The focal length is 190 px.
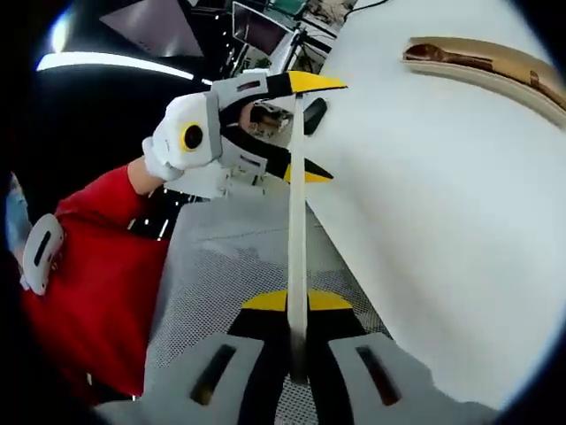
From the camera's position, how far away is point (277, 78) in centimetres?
13.6

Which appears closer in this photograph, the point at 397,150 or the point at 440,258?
the point at 440,258

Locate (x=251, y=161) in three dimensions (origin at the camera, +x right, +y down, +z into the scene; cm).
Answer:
(-4.5, -4.8, 19.6)

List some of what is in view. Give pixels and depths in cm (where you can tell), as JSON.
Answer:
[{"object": "case", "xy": [491, 69]}, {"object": "dark mouse", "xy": [314, 115], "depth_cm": 39.1}, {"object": "flat beige lid", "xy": [296, 204], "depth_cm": 9.7}, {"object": "brown wooden spoon", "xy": [433, 55]}]

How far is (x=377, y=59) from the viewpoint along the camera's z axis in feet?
0.77

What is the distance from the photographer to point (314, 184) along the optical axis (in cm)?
37.0

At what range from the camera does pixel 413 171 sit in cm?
16.7

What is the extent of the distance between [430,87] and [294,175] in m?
0.21

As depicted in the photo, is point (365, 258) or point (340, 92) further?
point (340, 92)

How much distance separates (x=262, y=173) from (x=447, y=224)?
0.634 feet

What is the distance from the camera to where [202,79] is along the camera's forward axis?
10.716 ft

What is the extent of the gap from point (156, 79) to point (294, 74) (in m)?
3.82

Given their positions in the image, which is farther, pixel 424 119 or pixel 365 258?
pixel 365 258

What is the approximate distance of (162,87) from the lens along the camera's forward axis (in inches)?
92.32

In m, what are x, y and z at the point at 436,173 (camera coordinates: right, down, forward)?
(0.139, -0.032, 0.141)

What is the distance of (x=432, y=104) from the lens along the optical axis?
0.467 ft

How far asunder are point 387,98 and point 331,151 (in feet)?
0.49

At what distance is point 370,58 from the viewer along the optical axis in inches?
10.04
